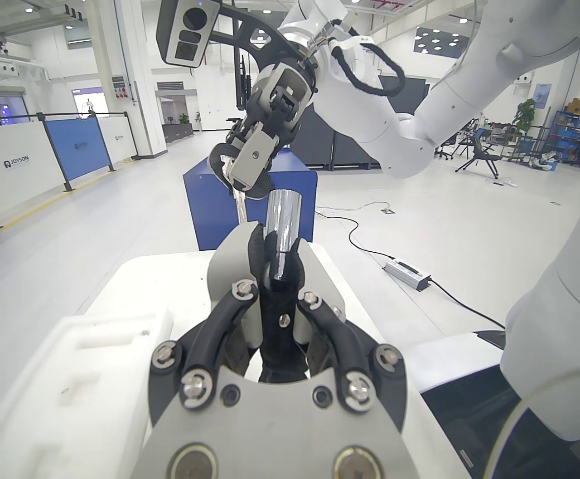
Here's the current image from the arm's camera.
distance from camera to the lock near <280, 217>? (in m)
=> 0.13m
How much distance separates the camera from pixel <185, 77>? (in m)
=> 5.83m
Does pixel <227, 285> sit beyond the 0.22m mark from the camera? Return a boolean.
=> false
How far apart, point to point, are pixel <80, 25> and the lock near <280, 217>? (in m)
=> 7.24m
which one is more distant pixel <326, 243> or pixel <198, 149>
=> pixel <198, 149>
When you look at this picture and think about how far things are from the camera, which would you say is nearer, pixel <411, 217> or pixel <441, 460>?
=> pixel <441, 460>
How far is pixel <80, 25> from where the picture was taken? (in m)
=> 3.90m
